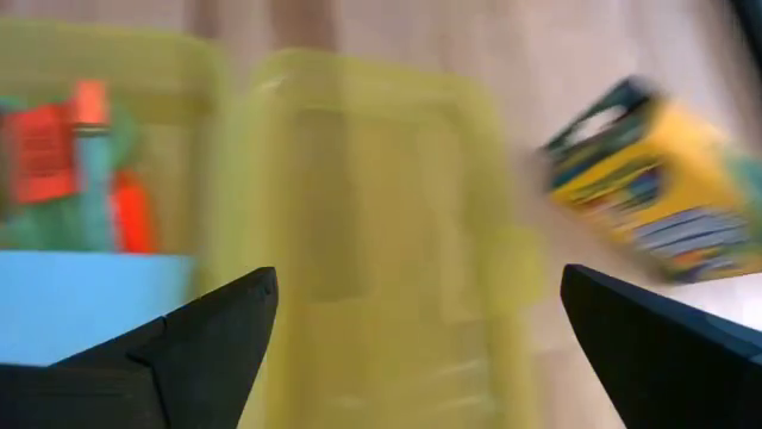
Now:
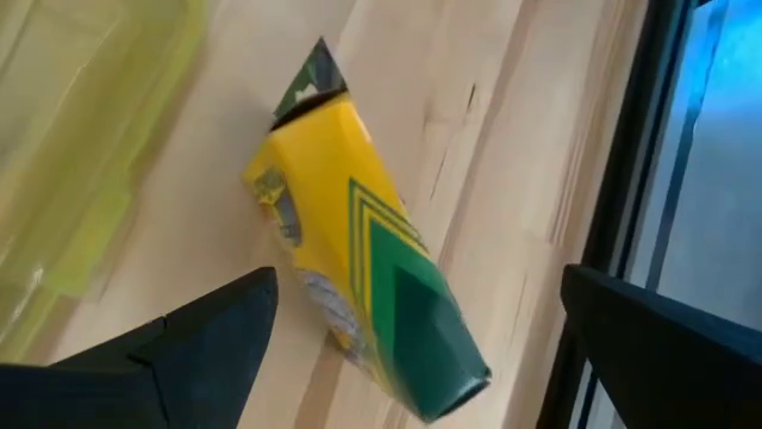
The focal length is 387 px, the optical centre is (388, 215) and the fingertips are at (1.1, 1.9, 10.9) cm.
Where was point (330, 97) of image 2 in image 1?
[642, 106]
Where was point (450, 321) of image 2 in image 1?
out of view
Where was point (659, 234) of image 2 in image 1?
out of view
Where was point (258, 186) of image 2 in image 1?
[587, 189]
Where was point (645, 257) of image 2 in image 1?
out of view
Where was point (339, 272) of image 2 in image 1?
[721, 194]
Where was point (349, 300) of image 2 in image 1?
[737, 208]
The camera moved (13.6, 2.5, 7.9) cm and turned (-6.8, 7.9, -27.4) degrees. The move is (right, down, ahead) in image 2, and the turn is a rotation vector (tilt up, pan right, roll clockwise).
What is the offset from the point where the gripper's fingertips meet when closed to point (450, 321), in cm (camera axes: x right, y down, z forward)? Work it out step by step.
In image 1: out of view, so can't triangulate
Depth by eye ≈ 11.9 cm
Right of the camera = (x − centre x) × depth / focal length = (450 − 388) × 11.9 / 387 = 1.9 cm
Down from the camera = (y − centre y) × depth / focal length = (321 − 215) × 11.9 / 387 = 3.3 cm
From the fingertips = (right, down, depth) − fingertips = (1.9, 3.3, 11.9) − (1.1, 1.9, 10.9) = (0.8, 1.4, 1.0) cm
Between the fingers? maybe
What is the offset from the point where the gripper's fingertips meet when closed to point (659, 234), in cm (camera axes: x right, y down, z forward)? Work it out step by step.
In image 1: out of view, so can't triangulate
Depth by eye ≈ 26.1 cm
Right of the camera ≈ 18.5 cm
Down from the camera ≈ 1.3 cm
From the fingertips = (right, down, depth) − fingertips = (18.5, 1.3, 26.1) − (1.1, 1.9, 10.9) = (17.4, -0.6, 15.2) cm
Between the fingers? no
